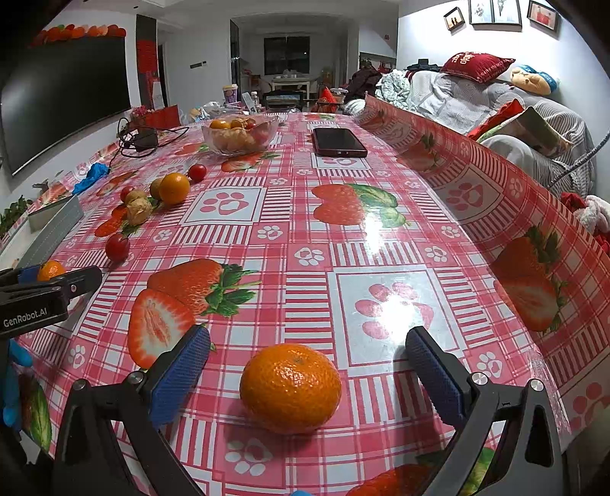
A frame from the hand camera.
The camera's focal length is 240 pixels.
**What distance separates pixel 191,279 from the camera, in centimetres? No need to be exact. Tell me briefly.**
From the lens, pixel 191,279 is about 14 centimetres away.

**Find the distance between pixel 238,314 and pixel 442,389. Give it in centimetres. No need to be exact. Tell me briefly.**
distance from pixel 238,314 to pixel 442,389 is roughly 11 centimetres

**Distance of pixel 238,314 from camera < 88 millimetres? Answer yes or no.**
No

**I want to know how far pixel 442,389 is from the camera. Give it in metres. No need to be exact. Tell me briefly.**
Pixel 442,389 has a depth from the camera of 0.07 metres.

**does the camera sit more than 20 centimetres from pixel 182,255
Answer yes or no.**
No

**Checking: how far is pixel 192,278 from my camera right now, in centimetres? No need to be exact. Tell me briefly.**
The camera is separated from pixel 192,278 by 14 centimetres.

